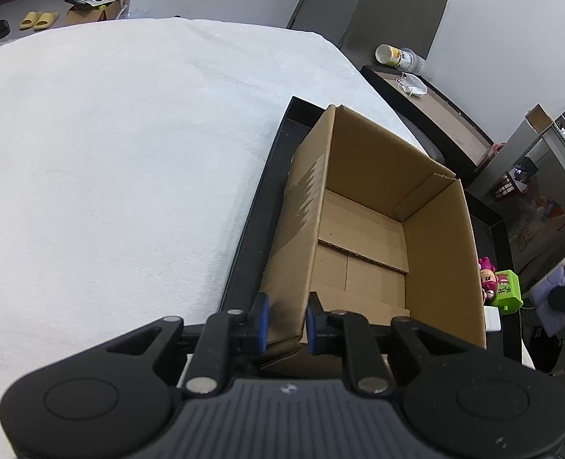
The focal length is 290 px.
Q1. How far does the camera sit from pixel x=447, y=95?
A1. 0.801m

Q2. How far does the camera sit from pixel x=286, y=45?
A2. 0.487m

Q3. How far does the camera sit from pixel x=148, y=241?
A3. 0.211m

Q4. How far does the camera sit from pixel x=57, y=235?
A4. 0.181m

